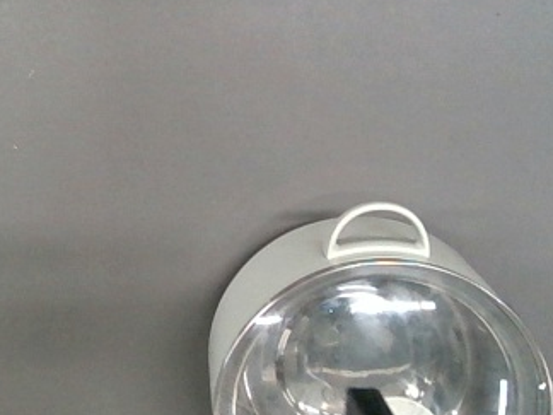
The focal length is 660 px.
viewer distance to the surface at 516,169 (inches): 24
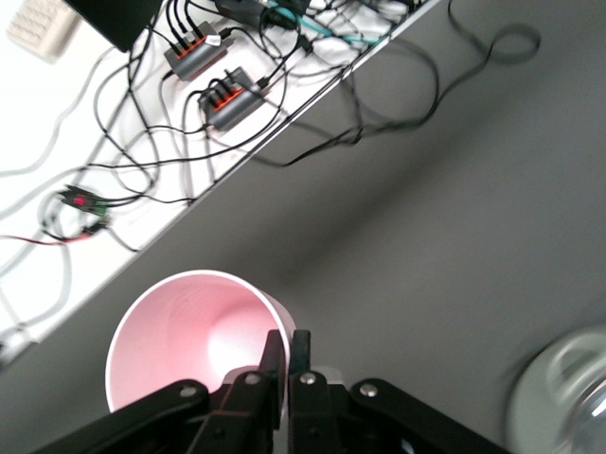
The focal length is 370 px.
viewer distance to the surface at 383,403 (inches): 4
